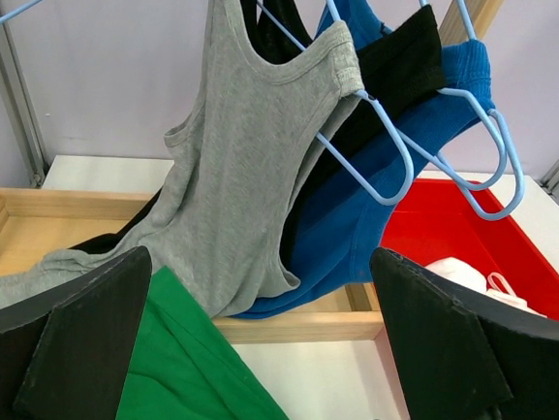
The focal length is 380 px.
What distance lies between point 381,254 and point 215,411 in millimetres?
373

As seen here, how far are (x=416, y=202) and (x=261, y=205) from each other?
0.497 meters

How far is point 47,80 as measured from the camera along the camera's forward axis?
2.028 feet

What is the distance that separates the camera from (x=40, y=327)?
7.4 cm

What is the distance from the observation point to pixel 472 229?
2.498ft

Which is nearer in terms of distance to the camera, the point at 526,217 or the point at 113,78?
the point at 113,78

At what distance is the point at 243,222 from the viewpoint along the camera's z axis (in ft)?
1.219

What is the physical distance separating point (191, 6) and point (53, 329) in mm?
611

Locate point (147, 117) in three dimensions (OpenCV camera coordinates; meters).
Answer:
(-0.247, -0.172, 0.697)

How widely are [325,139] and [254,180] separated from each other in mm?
111

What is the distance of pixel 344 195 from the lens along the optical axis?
332mm

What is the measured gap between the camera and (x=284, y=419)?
0.431 metres

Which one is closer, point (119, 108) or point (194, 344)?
point (194, 344)

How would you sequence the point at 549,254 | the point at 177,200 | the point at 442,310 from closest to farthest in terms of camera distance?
1. the point at 442,310
2. the point at 177,200
3. the point at 549,254

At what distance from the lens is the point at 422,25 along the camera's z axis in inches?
8.87

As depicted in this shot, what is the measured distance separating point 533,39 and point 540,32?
14 millimetres

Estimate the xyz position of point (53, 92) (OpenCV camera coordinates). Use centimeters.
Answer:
(-39.0, -20.3, 63.5)

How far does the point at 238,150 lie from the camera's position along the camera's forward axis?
353 mm

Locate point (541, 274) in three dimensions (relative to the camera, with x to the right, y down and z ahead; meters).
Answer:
(0.424, 0.104, 0.618)

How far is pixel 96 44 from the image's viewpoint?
0.592 m

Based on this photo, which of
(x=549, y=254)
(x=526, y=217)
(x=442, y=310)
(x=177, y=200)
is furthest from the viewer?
(x=526, y=217)

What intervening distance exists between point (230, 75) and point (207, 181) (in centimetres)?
11.7
